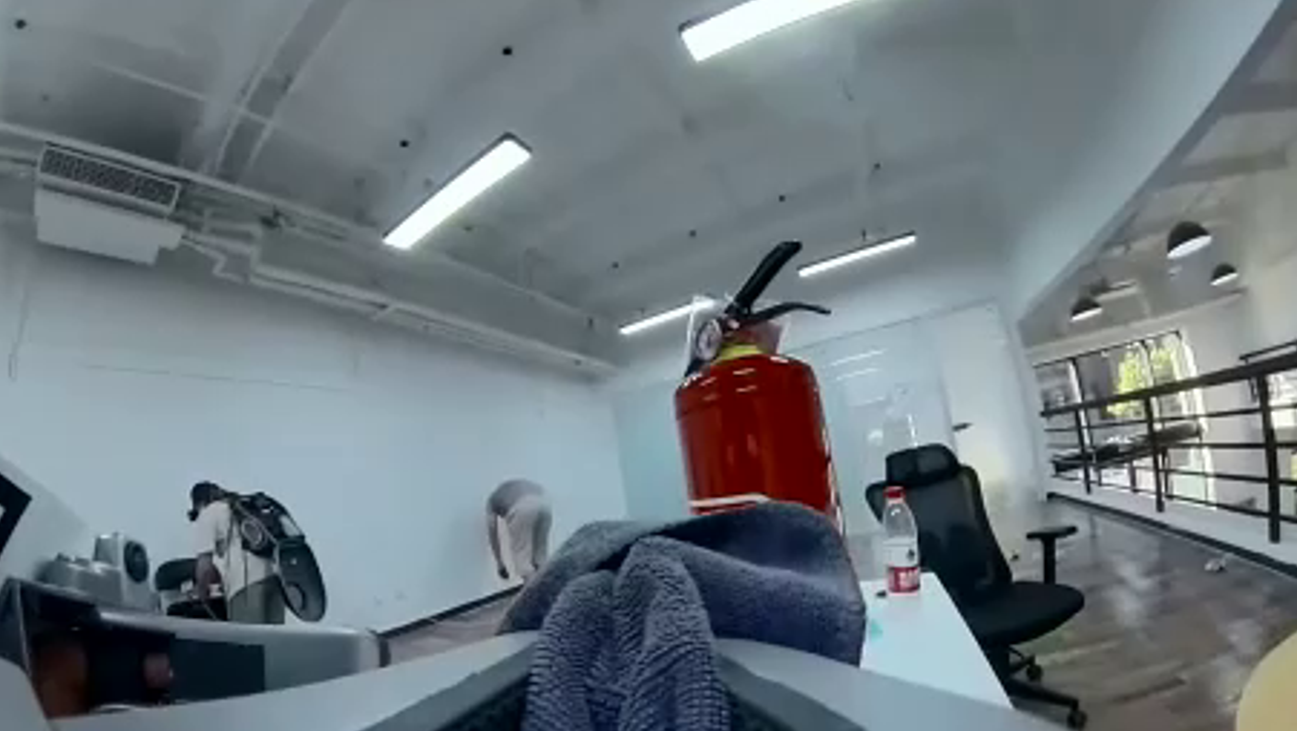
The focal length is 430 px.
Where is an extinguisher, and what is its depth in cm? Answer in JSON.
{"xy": [749, 404], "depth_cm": 33.0}
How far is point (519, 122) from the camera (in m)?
2.87
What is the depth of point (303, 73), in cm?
175.1
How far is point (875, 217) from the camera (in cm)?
431.9
